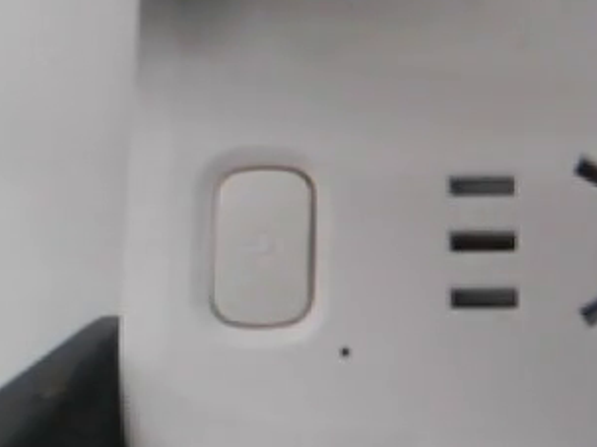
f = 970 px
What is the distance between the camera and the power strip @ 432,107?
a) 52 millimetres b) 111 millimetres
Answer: b
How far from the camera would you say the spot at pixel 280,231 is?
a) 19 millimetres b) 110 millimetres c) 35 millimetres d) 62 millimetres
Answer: b
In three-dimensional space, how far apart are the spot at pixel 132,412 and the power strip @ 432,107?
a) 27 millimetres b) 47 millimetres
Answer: b
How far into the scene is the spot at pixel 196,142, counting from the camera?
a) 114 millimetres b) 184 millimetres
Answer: a
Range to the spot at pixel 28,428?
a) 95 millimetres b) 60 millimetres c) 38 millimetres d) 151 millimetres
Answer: a
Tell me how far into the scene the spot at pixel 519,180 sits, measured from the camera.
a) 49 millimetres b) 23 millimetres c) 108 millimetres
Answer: c
